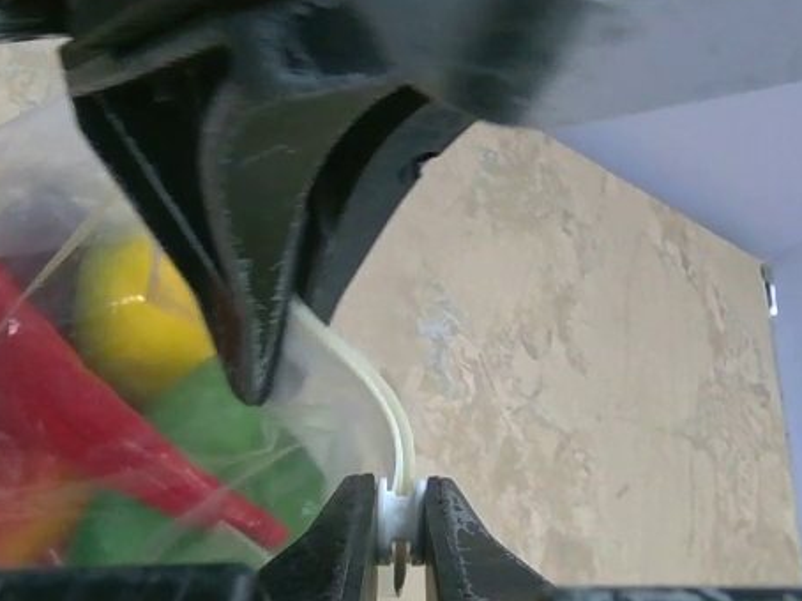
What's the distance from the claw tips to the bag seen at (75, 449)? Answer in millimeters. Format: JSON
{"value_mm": 111}
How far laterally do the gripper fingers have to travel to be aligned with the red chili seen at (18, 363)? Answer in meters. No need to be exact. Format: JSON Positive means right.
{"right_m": -0.11}
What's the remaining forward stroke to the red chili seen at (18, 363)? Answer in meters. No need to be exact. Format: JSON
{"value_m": 0.07}
